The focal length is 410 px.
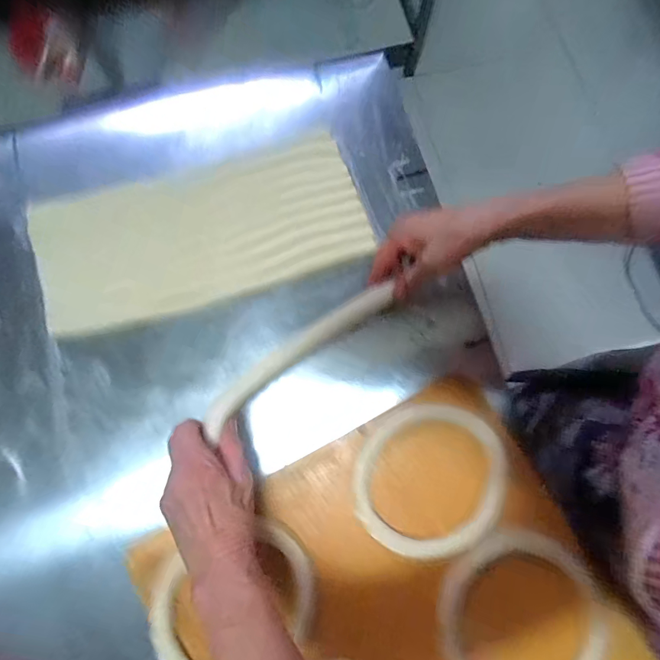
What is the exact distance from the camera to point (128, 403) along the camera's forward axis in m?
0.472

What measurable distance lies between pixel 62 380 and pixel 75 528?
0.534ft

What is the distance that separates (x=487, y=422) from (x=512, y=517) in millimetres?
102

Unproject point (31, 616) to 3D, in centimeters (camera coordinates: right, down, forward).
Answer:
(-31.0, 29.8, 42.3)

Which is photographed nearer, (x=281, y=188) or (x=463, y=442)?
(x=463, y=442)

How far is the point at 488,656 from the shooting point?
425mm

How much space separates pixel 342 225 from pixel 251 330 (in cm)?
16.9

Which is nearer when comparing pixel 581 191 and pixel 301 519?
pixel 581 191

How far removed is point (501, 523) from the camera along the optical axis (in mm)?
440

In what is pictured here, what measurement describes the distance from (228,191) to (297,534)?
1.346 feet

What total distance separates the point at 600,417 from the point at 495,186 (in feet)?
1.549

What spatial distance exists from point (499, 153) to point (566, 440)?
0.476m

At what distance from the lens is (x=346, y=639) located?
411 millimetres

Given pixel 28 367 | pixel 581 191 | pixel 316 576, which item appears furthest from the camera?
pixel 28 367

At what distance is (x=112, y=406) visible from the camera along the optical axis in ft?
1.539

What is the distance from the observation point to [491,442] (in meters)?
0.458

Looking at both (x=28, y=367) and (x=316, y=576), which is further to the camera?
(x=28, y=367)

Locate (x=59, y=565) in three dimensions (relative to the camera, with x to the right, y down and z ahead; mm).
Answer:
(-288, 250, 434)

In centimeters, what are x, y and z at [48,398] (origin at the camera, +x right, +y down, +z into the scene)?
(-32.1, 7.8, 46.5)

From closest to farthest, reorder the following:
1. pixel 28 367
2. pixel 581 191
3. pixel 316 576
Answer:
pixel 581 191 < pixel 316 576 < pixel 28 367

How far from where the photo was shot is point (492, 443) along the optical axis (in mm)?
458

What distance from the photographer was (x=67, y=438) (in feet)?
1.495

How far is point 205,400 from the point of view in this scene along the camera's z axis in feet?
1.565
